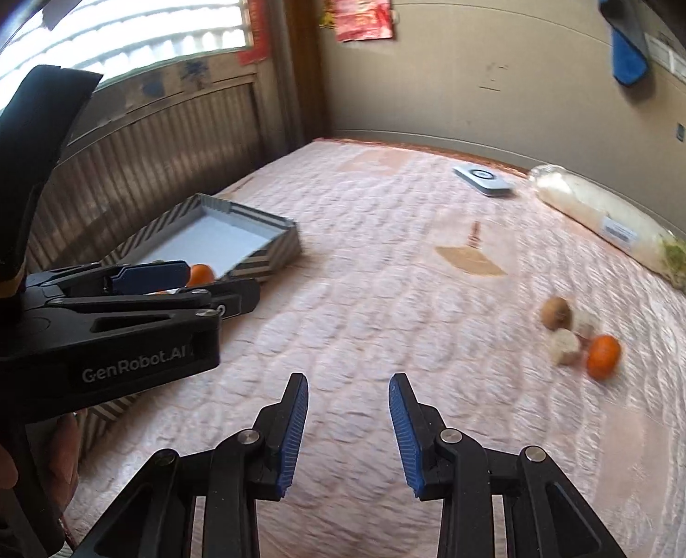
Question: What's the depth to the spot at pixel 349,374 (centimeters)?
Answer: 18.3

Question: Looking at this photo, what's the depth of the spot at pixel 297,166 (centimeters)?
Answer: 51.1

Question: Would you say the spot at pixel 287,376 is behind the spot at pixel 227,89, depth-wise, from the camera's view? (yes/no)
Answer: no

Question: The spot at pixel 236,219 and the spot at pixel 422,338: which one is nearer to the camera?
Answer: spot at pixel 422,338

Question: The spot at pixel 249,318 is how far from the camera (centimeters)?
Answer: 22.7

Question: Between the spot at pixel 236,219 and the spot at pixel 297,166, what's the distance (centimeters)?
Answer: 23.0

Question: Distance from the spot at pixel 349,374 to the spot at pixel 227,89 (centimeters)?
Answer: 66.0

